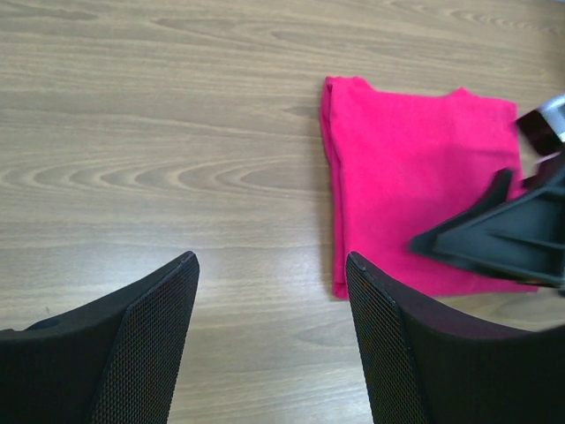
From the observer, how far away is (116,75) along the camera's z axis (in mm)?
319

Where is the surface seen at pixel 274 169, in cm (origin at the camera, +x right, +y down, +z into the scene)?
(-1.0, -4.6, 33.5)

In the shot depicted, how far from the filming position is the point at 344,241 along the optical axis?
31.1 cm

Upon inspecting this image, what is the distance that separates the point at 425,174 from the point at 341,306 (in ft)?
0.523

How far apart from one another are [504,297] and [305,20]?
376 mm

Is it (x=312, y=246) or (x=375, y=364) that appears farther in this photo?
(x=312, y=246)

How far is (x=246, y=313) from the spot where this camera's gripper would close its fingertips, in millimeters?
161

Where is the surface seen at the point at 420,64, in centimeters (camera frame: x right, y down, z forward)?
(16.7, -18.7, 42.2)

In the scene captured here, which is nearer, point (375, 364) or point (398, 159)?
point (375, 364)

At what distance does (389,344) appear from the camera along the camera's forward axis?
0.294 feet

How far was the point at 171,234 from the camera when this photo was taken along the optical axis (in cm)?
29.6

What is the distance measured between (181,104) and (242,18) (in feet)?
0.420

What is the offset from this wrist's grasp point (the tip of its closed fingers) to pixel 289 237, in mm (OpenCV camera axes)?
(10, 1, 173)

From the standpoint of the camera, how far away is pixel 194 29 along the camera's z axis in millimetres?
353

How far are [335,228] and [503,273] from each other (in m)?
0.146

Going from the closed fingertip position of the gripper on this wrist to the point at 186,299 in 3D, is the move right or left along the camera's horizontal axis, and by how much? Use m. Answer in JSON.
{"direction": "left", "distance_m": 0.031}

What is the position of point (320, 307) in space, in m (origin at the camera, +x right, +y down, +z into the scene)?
(0.032, 0.083, 0.312)

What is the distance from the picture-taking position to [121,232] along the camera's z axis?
28.6cm

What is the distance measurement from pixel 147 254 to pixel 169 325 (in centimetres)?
19.0

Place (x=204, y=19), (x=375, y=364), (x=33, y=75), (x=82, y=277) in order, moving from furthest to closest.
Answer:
1. (x=204, y=19)
2. (x=33, y=75)
3. (x=82, y=277)
4. (x=375, y=364)

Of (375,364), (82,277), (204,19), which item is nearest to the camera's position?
(375,364)

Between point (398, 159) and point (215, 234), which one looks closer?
point (215, 234)

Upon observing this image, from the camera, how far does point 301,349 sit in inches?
11.77

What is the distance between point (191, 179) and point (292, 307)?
14.6 centimetres

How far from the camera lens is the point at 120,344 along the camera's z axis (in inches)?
3.17

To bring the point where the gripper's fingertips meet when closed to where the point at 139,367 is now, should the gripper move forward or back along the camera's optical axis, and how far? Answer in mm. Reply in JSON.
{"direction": "back", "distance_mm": 58}

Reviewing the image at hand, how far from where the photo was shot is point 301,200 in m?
0.334
